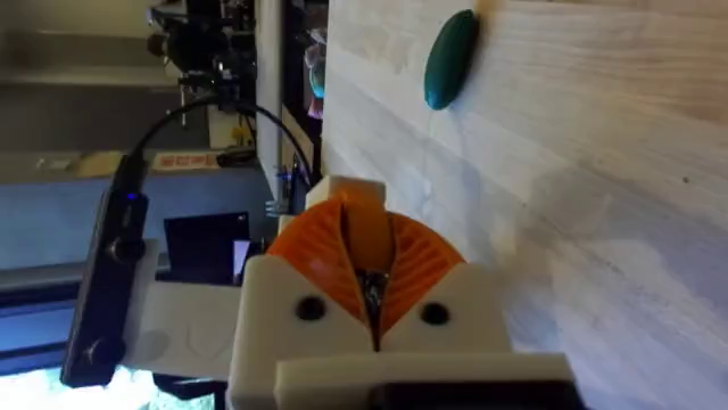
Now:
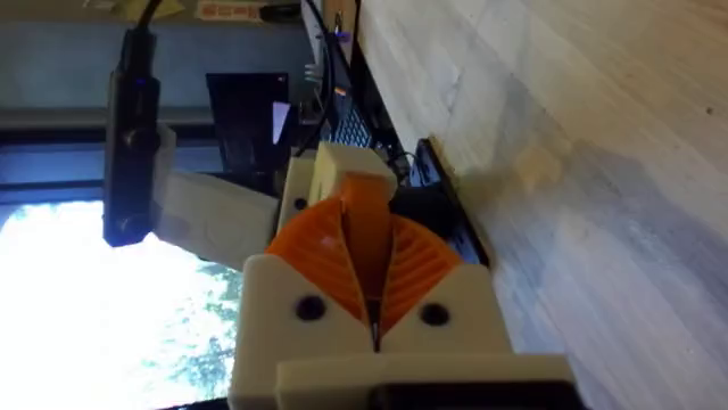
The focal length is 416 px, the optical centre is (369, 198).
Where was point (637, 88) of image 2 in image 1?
[610, 170]
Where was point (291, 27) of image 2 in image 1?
[249, 171]
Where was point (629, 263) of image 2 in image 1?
[652, 340]
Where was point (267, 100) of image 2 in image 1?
[228, 238]
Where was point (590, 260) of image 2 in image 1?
[609, 345]
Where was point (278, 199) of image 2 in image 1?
hidden
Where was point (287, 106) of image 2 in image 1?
[247, 243]
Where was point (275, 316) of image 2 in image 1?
on the gripper
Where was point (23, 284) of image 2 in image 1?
out of view
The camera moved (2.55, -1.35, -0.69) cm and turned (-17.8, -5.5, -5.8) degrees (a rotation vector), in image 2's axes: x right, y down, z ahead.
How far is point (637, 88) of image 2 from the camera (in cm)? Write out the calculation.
In image 1: (610, 170)
Lens distortion: small
With the camera's turn undone = (610, 170) rotated by (17.8, 5.5, 5.8) degrees = (694, 58)
Parallax in x = 694 − 637 = 57 px
Pixels from centre = 694 − 369 = 325 px
Depth = (focal length × move right − pixels from centre × move ahead) / parallax = (416 × 2.55 − 325 × (-0.69)) / 57 = (1060.8 − (-224.25)) / 57 = 1285.05 / 57 = 22.5 cm
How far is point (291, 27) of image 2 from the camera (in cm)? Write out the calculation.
In image 1: (249, 171)
Lens distortion: small
With the camera's turn undone = (249, 171) rotated by (17.8, 5.5, 5.8) degrees = (294, 25)
Parallax in x = 294 − 291 = 3 px, too small to triangulate
Depth by eye ≈ 314.7 cm
